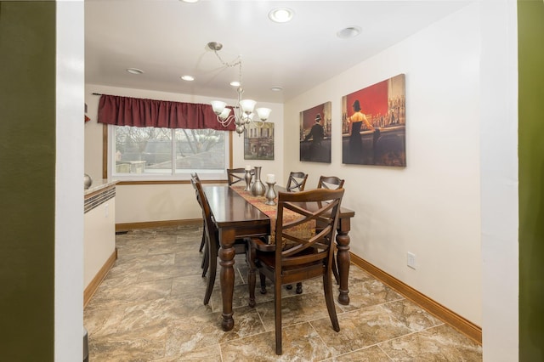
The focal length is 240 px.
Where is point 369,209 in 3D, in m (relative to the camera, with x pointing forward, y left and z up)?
(2.62, -1.05, -0.31)

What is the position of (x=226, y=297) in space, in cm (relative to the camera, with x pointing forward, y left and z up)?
(165, 31, -80)

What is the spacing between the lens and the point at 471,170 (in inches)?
66.4

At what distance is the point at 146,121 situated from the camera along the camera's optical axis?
3.89 m

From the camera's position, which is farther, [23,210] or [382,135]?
[382,135]

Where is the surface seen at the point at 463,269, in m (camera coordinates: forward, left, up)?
(1.74, -1.37, -0.64)

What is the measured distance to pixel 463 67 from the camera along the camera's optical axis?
1710 mm

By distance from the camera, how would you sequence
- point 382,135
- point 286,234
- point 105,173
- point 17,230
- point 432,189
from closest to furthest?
point 17,230 → point 286,234 → point 432,189 → point 382,135 → point 105,173

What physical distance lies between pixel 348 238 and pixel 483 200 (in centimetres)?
105

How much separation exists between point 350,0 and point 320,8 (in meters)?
0.21

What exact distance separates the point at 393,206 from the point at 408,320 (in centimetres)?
96

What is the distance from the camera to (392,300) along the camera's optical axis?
2.07 m

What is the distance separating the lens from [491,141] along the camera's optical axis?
0.88 meters

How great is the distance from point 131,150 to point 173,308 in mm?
3040

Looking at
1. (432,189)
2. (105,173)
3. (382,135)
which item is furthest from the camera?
(105,173)

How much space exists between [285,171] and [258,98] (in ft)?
4.68

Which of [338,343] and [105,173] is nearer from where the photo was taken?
[338,343]

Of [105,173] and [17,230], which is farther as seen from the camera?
[105,173]

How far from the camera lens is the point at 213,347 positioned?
5.01ft

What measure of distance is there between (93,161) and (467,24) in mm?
4715

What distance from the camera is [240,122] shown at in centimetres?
264

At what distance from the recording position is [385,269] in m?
2.39

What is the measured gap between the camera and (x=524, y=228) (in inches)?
33.2
